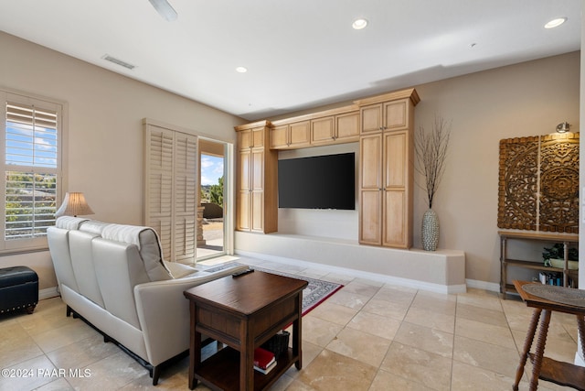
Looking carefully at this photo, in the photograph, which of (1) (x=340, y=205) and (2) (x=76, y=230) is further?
(1) (x=340, y=205)

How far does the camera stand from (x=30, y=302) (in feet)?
8.30

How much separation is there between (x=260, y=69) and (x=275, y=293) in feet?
9.79

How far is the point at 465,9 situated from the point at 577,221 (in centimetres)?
268

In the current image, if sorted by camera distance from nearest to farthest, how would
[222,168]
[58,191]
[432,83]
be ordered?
1. [58,191]
2. [432,83]
3. [222,168]

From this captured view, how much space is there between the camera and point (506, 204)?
331 centimetres

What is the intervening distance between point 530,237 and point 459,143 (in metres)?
1.44

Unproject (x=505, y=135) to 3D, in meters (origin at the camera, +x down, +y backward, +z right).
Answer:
(-0.77, -3.33, 2.76)

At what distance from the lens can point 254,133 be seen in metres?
5.16

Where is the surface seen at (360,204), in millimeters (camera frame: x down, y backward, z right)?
(143, -4004, 1066)

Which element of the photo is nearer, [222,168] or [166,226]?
[166,226]

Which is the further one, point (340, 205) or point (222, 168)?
point (222, 168)

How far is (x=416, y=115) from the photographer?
3.92 m

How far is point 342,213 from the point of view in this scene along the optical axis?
15.0 feet

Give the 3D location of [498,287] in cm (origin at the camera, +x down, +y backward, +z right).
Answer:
(121, -334, 269)

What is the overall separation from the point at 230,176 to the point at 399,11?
13.1 feet

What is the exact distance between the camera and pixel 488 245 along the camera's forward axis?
342 centimetres

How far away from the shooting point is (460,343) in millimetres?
2164

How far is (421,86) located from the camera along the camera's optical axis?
3.88m

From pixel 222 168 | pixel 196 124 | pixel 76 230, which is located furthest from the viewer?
pixel 222 168

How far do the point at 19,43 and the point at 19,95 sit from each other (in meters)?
0.56

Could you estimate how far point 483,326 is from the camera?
2455 millimetres

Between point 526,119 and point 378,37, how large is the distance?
2.21 m
